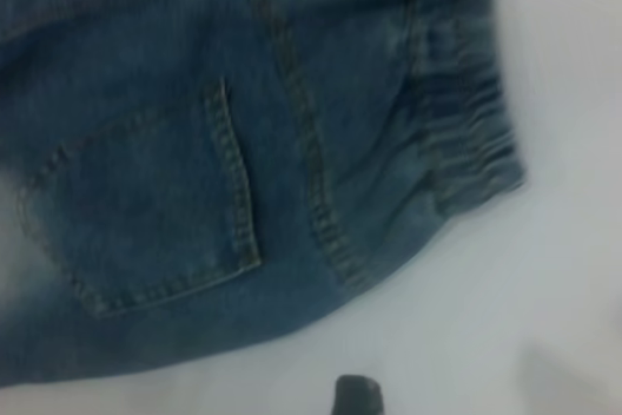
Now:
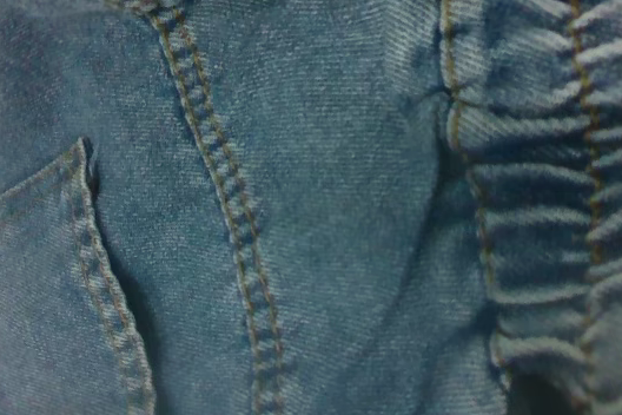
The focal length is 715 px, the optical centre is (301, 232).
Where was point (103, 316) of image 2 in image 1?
[225, 157]
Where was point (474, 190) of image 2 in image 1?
[414, 92]
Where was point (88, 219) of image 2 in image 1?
[224, 111]
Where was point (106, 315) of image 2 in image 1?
[227, 156]
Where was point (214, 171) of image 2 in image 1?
[293, 92]
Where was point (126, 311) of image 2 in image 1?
[239, 154]
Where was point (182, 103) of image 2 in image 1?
[279, 63]
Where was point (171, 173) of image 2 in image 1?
[269, 93]
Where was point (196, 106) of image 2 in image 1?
[287, 65]
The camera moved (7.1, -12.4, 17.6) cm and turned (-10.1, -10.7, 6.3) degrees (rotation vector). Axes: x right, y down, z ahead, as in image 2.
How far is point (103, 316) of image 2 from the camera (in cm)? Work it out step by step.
In image 1: (225, 157)
Lens distortion: small
Without the rotation = (225, 157) rotated by (10.1, 10.7, -6.3) degrees = (344, 28)
Parallax in y = 28 - 316 = -288 px
Pixels from centre = 28 - 232 = -204 px
Depth = (focal length * move down - pixels from centre * move ahead) / parallax = (715 * (-12.4) - (-204) * 17.6) / (-288) = (-8866 - (-3590.4)) / (-288) = -5275.6 / (-288) = 18.3 cm
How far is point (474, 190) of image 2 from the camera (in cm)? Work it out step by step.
In image 1: (414, 92)
Lens distortion: small
Without the rotation = (414, 92) rotated by (10.1, 10.7, -6.3) degrees = (542, -77)
Parallax in y = -77 - 190 = -267 px
Pixels from centre = -77 - 232 = -309 px
Depth = (focal length * move down - pixels from centre * move ahead) / parallax = (715 * (-12.4) - (-309) * 17.6) / (-267) = (-8866 - (-5438.4)) / (-267) = -3427.6 / (-267) = 12.8 cm
